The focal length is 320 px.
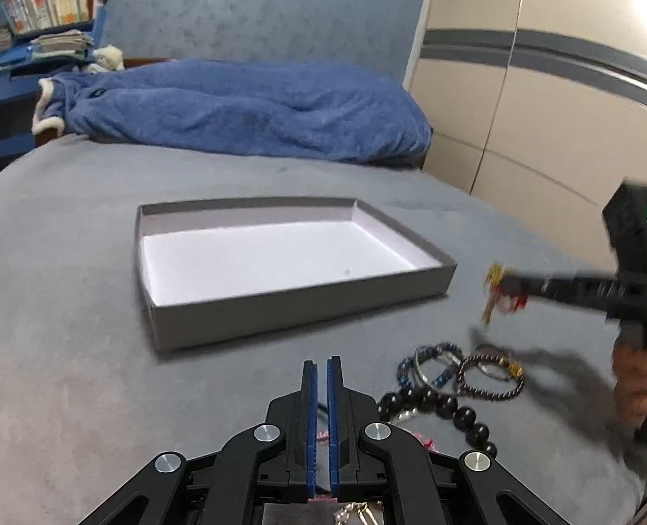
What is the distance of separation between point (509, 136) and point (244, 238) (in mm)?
1516

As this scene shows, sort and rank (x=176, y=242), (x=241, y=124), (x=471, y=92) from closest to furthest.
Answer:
(x=176, y=242)
(x=241, y=124)
(x=471, y=92)

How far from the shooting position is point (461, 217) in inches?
27.28

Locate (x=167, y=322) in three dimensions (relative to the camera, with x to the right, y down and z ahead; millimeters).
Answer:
(-91, 34, 169)

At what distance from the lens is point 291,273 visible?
29.9cm

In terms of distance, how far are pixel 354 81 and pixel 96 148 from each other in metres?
0.947

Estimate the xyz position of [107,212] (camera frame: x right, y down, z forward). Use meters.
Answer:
(-0.286, -0.073, 0.352)

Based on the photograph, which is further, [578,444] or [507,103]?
[507,103]

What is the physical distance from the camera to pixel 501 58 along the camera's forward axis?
1243 mm

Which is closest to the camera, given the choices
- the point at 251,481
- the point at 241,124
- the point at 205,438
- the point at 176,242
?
the point at 251,481

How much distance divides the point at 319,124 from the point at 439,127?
106.1 centimetres

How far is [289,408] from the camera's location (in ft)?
0.288

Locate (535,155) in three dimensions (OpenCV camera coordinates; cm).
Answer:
(97.6, -51.9, 118.8)

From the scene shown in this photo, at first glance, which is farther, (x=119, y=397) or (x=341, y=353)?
(x=341, y=353)

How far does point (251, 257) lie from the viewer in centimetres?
31.4

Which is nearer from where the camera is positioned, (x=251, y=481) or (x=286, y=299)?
(x=251, y=481)

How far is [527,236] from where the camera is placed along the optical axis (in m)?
0.688

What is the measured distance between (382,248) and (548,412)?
0.891 ft

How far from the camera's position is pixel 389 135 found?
1.026 metres

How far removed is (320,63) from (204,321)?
140.8cm

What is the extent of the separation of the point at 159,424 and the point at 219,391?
0.136 feet

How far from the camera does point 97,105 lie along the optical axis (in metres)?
0.703

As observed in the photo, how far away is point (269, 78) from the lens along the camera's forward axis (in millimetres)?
1068
